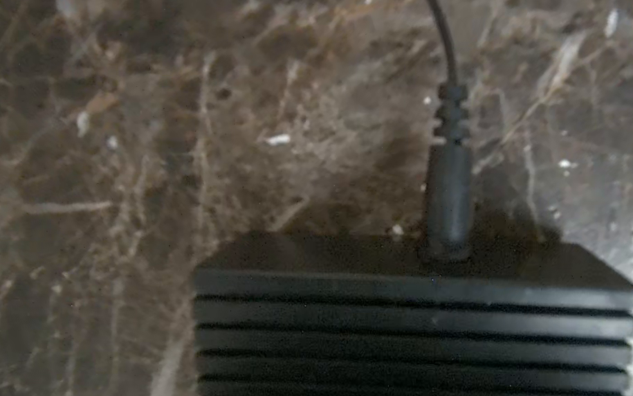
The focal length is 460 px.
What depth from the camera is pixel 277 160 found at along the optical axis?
9.5 centimetres

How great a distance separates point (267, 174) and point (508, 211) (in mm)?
49

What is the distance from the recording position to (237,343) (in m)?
0.070

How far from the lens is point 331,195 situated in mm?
94

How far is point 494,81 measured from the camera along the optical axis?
0.087 metres

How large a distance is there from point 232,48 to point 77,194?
4.1 cm

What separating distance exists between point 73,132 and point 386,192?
0.201 feet

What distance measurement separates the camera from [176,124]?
0.320ft

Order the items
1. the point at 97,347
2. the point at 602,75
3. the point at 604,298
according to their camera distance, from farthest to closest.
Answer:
the point at 97,347 > the point at 602,75 > the point at 604,298

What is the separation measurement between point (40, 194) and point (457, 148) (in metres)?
0.082

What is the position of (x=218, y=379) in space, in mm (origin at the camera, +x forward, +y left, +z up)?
(71, 14, -26)

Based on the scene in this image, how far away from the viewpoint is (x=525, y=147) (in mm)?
87

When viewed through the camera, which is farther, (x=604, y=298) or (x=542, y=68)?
(x=542, y=68)

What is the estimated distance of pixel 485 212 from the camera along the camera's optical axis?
9.0cm

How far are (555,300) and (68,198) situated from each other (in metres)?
0.092

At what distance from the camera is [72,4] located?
9.8 centimetres

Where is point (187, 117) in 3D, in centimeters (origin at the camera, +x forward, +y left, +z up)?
(9.7, 2.4, 1.4)

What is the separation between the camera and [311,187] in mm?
95

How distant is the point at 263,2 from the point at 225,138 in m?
0.025

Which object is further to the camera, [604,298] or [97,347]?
[97,347]

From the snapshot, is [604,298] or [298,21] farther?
[298,21]

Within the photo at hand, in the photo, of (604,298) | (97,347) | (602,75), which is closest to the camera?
(604,298)

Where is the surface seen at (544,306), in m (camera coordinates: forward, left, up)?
(0.061, -0.033, -0.015)
